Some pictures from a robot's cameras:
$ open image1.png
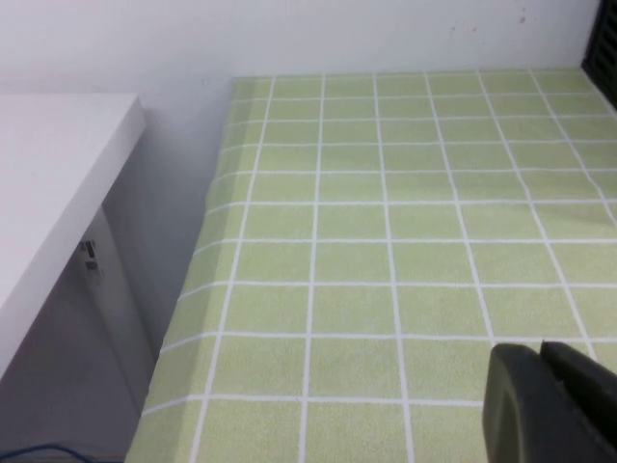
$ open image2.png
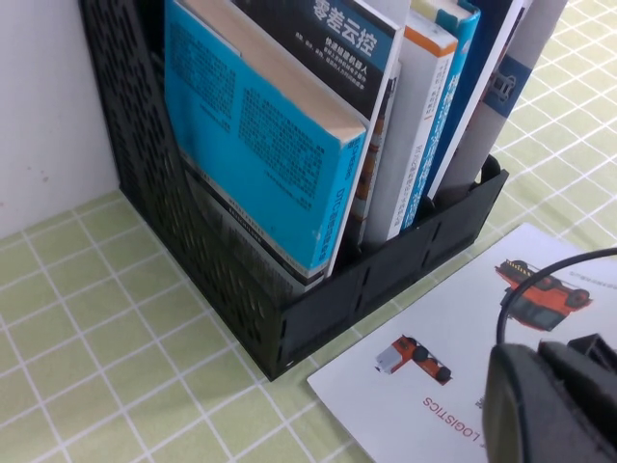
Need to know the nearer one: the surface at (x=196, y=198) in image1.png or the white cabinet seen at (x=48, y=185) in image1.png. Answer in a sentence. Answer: That would be the white cabinet seen at (x=48, y=185) in image1.png.
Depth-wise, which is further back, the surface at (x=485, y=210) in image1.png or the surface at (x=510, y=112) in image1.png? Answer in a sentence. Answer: The more distant is the surface at (x=510, y=112) in image1.png.
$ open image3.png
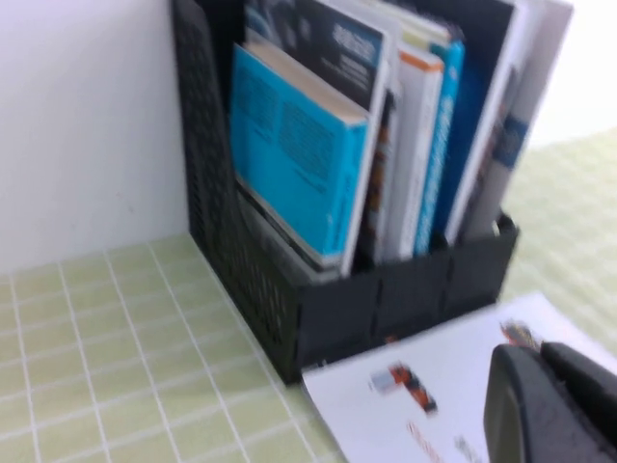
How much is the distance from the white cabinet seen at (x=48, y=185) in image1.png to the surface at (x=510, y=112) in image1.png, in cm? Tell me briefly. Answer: Approximately 38.9 cm.
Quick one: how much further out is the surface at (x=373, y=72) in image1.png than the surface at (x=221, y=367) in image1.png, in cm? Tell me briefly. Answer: Roughly 28.0 cm farther from the camera.
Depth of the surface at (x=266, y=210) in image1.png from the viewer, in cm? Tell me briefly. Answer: Maybe 41.5 cm.
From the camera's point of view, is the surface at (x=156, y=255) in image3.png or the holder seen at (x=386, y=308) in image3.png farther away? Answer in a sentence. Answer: The surface at (x=156, y=255) in image3.png, it's more distant.
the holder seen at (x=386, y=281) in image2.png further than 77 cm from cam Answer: No
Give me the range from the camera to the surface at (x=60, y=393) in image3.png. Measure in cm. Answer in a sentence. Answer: That's 51.2 cm.
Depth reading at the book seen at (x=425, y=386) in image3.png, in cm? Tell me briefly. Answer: Maybe 54.0 cm.
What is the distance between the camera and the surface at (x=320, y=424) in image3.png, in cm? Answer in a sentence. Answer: It's about 49.9 cm away.
